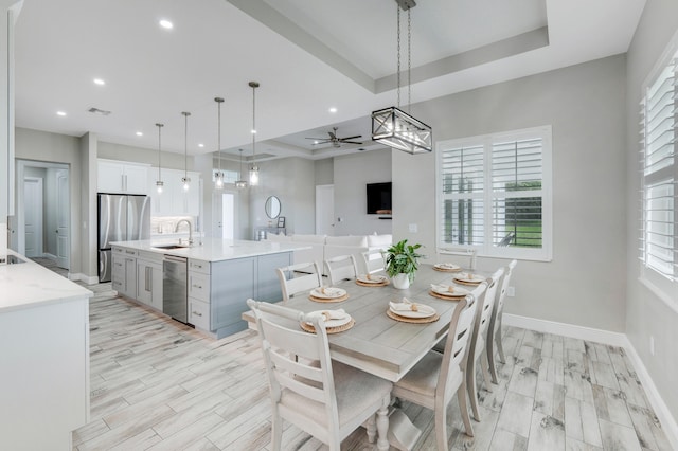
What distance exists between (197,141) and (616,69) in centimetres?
652

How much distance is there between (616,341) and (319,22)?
13.9ft

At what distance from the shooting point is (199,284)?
3.33m

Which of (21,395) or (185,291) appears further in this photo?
(185,291)

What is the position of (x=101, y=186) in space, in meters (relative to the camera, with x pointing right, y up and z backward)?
(-4.52, 0.73, -5.92)

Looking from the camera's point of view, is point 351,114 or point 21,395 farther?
point 351,114

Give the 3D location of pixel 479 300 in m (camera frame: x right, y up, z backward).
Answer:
(0.80, -0.43, -1.78)

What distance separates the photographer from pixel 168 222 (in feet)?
24.2

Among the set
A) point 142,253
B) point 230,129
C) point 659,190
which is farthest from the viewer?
point 230,129

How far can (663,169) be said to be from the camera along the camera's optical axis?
6.99ft

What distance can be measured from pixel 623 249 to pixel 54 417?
4612 millimetres

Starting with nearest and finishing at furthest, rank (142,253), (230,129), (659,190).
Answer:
(659,190), (142,253), (230,129)

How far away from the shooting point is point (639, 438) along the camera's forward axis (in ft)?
6.01

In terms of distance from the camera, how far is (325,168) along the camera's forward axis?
9.78m

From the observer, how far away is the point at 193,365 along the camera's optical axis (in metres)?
2.74

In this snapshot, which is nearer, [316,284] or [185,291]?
[316,284]

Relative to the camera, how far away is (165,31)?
2.62 meters

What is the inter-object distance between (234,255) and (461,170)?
9.72 ft

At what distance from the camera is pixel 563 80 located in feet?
10.9

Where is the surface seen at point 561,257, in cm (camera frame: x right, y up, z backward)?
(241, -35, -338)

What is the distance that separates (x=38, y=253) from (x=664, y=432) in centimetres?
1258

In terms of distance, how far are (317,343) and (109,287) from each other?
19.4ft

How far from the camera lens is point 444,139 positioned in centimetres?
408
